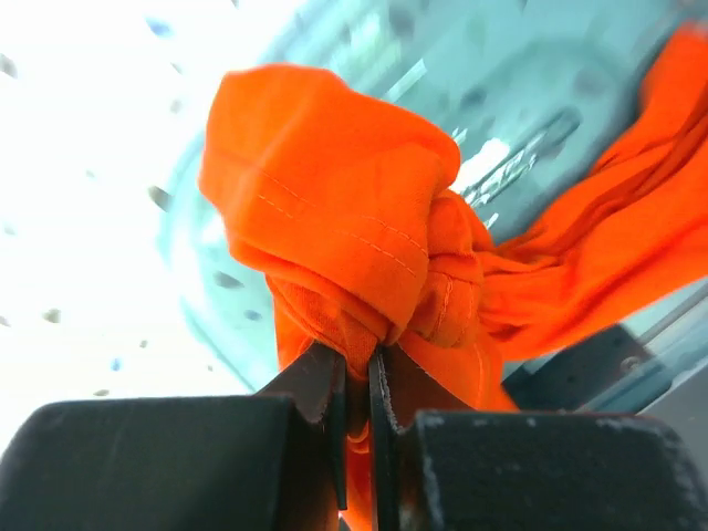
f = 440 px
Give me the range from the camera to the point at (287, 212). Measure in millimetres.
121

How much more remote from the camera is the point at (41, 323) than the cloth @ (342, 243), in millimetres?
208

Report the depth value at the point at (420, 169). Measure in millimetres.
127

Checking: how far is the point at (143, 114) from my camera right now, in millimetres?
278

